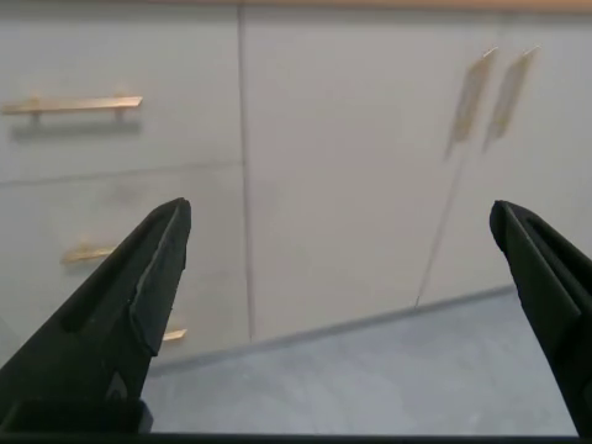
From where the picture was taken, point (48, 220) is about 61.4 cm away.
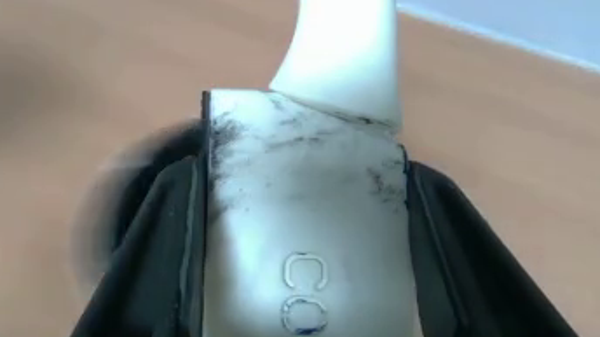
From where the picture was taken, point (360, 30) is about 13.2 cm away.
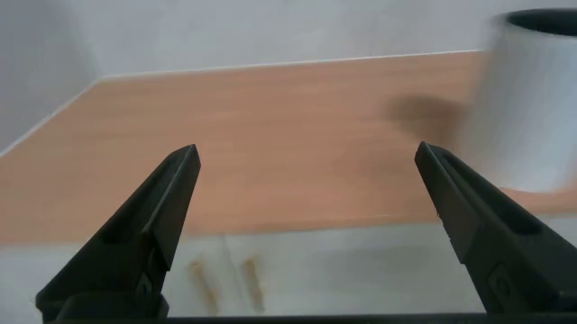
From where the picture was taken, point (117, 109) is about 66.3 cm away.
